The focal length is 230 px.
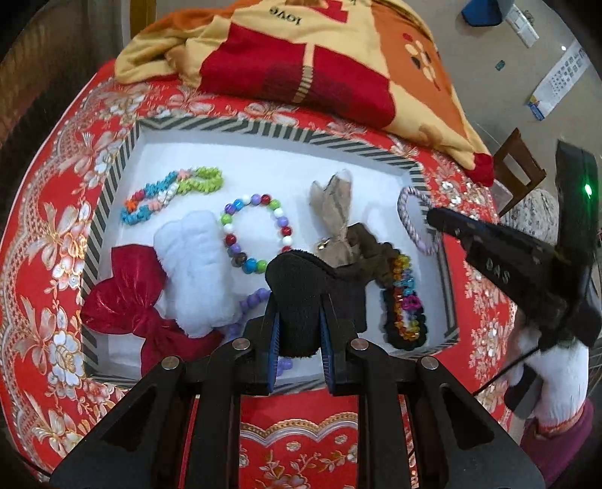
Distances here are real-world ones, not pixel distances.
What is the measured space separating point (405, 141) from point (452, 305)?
0.889 feet

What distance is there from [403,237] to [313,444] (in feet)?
0.77

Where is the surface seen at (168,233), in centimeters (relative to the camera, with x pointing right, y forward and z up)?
(-8.6, 13.7, 0.9)

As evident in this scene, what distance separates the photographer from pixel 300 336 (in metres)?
0.10

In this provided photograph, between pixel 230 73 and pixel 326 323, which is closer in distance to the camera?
pixel 326 323

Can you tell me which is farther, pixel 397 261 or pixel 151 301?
pixel 397 261

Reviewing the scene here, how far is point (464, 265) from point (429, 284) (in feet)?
0.35

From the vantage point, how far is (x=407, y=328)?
20.3 centimetres

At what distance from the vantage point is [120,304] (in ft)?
0.39

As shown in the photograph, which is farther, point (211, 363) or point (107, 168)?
point (107, 168)

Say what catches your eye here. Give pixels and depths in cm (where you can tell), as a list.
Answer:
- flower-bead bracelet (173,192)
- coloured bead bracelet (256,233)
- leopard bow (335,214): 19.0 cm
- wooden chair (516,166)
- red bow (128,301): 12.3 cm
- grey-lilac braided rope bracelet (405,216)

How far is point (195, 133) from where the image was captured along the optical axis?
0.638 feet

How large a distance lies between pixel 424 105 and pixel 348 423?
0.46m

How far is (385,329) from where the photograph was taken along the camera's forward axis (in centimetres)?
19.2

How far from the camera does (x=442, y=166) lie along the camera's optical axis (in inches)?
13.82

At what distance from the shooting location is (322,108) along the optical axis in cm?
27.1

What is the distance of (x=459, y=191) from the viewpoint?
0.34m

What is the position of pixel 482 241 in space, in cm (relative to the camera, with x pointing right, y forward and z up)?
(11.9, 11.6, 0.3)
